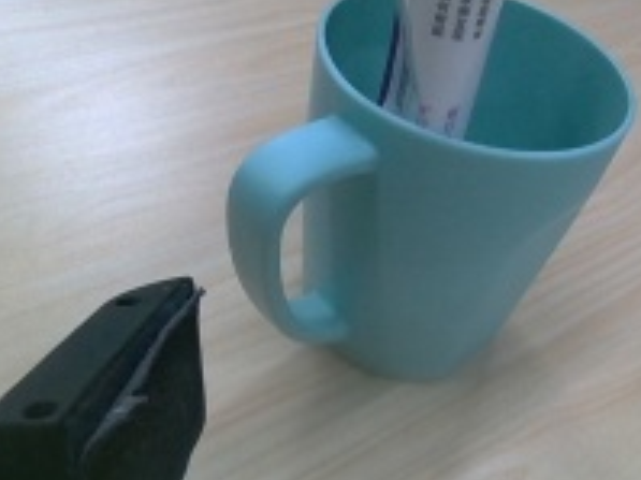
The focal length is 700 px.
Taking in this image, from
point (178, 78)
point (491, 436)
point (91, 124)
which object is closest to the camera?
point (491, 436)

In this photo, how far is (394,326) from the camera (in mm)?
207

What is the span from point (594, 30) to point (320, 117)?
34.4 centimetres

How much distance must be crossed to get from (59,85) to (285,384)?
7.00 inches

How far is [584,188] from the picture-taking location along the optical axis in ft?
0.560

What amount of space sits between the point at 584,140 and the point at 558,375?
0.086 m

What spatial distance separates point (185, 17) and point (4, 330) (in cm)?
21.0

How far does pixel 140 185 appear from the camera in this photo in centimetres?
27.7

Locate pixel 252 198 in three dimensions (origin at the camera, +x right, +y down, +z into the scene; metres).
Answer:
(-0.015, -0.009, 0.160)

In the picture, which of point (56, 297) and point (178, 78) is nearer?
point (56, 297)

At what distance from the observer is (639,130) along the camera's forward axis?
368mm

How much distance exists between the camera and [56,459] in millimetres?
64

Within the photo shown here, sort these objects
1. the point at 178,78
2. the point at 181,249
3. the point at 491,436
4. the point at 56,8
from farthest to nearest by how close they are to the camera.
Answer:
the point at 56,8 > the point at 178,78 > the point at 181,249 > the point at 491,436

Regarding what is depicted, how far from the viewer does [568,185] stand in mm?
165

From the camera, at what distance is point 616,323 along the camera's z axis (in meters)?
0.261

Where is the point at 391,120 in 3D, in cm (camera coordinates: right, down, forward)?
(1.6, -2.7, 15.7)

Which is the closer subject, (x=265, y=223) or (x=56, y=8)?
(x=265, y=223)

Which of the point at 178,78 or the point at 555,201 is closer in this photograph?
the point at 555,201

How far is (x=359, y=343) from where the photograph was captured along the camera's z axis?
218mm

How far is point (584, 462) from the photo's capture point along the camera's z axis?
21.4 centimetres

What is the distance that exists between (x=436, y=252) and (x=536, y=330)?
0.310ft

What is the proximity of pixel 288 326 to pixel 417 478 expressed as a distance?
61 mm

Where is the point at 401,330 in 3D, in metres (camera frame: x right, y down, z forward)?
(0.025, 0.027, 0.207)
